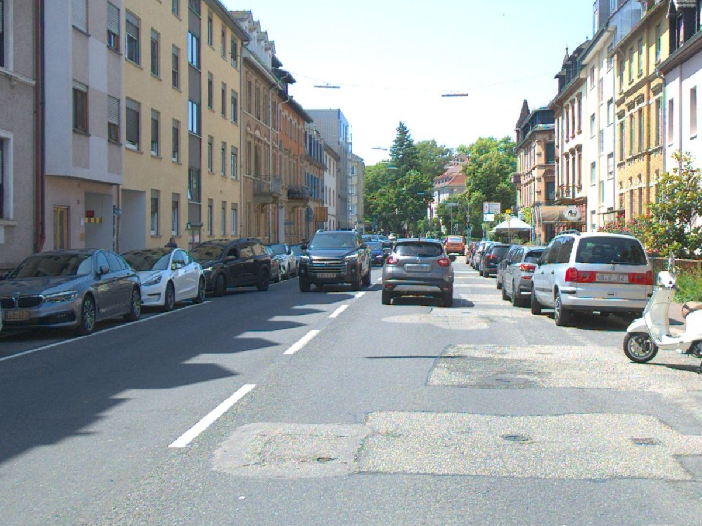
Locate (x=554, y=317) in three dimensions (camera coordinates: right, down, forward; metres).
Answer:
(4.37, 1.11, 19.99)

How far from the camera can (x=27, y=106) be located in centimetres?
2389

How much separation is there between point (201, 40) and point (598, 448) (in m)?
37.5

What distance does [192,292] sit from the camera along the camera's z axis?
949 inches

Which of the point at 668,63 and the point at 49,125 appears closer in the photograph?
the point at 49,125

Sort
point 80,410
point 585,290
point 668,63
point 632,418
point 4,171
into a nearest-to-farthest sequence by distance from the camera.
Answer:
1. point 632,418
2. point 80,410
3. point 585,290
4. point 4,171
5. point 668,63

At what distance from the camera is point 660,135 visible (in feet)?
124

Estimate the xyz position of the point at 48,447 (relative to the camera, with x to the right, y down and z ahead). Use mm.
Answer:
(-2323, 1354, 7520)

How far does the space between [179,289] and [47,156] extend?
5224 mm

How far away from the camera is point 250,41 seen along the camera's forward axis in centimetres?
5054

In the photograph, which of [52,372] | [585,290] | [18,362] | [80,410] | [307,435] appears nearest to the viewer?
[307,435]

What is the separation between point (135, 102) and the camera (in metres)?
32.5

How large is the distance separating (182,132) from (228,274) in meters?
11.4

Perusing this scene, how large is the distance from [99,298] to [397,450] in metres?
11.3

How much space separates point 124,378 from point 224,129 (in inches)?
1433

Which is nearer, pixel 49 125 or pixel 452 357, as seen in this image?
pixel 452 357

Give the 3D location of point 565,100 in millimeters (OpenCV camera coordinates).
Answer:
(14985, -10896, 64933)

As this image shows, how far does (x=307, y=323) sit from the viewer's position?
713 inches

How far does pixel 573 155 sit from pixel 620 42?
19.5m

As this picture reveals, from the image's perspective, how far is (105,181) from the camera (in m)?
28.0

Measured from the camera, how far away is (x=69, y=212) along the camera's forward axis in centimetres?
2681

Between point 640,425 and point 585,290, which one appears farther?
point 585,290

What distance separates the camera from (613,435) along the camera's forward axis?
7.52 metres
